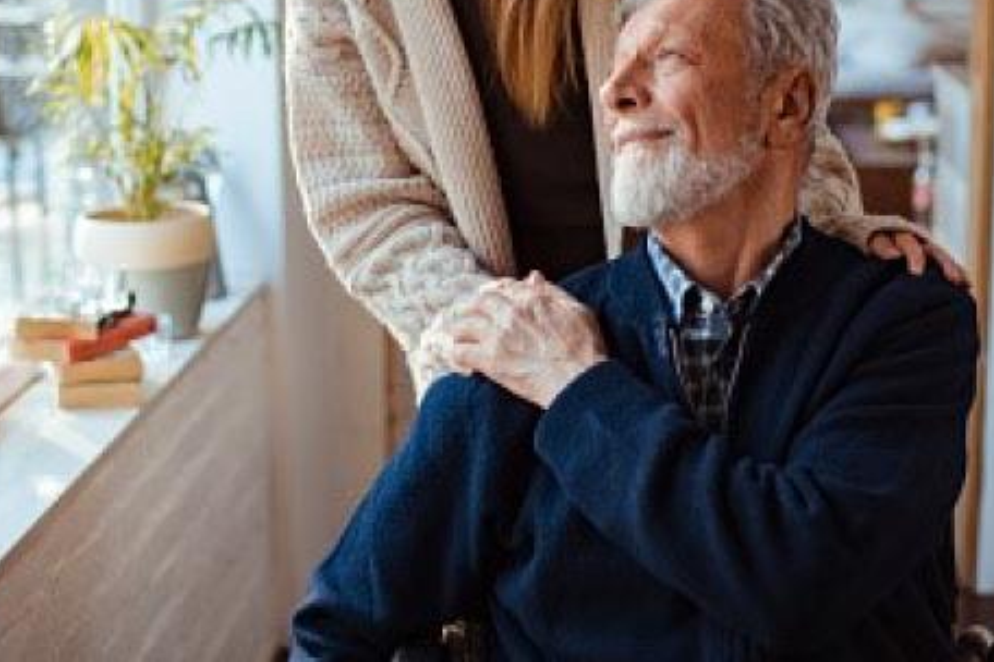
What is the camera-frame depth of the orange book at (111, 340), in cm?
235.6
